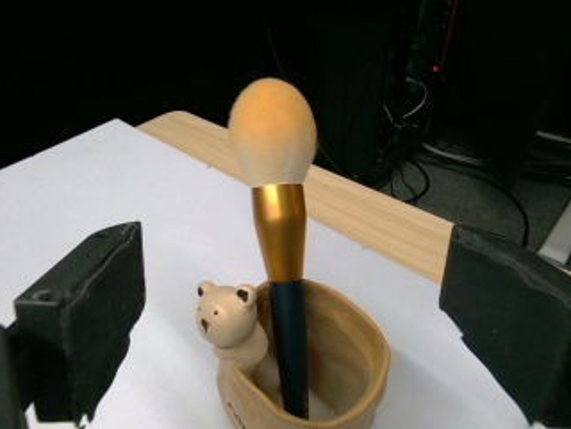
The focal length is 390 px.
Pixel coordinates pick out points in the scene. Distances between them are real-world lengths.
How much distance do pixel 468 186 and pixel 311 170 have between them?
3.904 feet

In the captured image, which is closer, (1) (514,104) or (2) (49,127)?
(2) (49,127)

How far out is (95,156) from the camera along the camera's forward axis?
45.4cm

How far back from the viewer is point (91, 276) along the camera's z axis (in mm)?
67

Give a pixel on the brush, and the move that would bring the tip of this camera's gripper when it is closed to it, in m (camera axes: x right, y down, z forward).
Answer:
(273, 134), offset (-0.005, -0.041, 0.057)

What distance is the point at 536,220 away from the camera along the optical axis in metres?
1.298

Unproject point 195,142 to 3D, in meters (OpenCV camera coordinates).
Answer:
(-0.120, -0.096, 0.506)

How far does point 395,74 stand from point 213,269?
1229mm

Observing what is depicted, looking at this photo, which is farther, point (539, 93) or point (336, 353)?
point (539, 93)

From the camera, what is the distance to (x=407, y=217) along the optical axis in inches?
14.92

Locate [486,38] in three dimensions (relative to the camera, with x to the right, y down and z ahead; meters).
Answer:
(0.615, -0.541, 1.238)

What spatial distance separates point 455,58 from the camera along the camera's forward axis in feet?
4.610

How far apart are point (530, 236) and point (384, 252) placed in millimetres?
1123

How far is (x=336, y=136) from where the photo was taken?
1.407 m

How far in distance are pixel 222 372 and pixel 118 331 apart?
11.7 centimetres

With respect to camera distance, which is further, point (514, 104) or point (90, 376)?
point (514, 104)

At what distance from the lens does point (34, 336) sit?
2.33 inches

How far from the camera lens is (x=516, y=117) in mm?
1179
